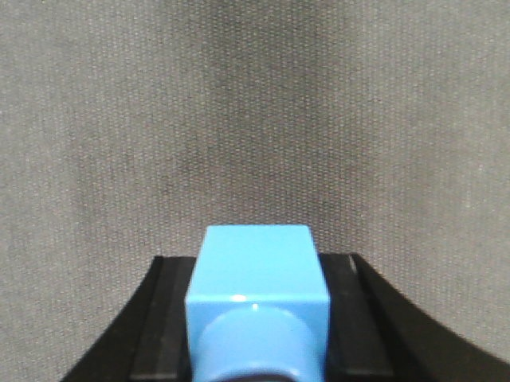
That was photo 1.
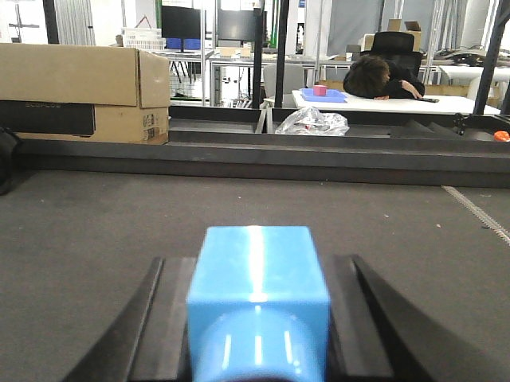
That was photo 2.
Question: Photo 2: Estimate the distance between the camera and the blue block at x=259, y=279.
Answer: 85 mm from the camera.

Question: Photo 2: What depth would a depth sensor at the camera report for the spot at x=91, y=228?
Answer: About 694 mm.

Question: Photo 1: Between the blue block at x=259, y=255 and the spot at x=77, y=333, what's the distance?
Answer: My estimate is 133 mm.

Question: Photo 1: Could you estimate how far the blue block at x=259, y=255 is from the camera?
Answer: It's about 95 mm away.

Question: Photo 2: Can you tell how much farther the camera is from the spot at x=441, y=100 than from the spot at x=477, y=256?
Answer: 1577 mm.

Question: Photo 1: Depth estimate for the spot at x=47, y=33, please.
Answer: It's 169 mm away.

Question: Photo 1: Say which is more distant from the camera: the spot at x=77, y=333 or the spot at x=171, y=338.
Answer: The spot at x=77, y=333 is further.

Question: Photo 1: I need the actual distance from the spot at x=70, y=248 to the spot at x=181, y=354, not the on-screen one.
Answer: Around 127 mm, point to point.

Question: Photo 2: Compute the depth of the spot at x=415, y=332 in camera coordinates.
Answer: 77 mm.

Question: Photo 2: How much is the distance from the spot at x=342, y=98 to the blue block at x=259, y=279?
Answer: Close to 2152 mm.

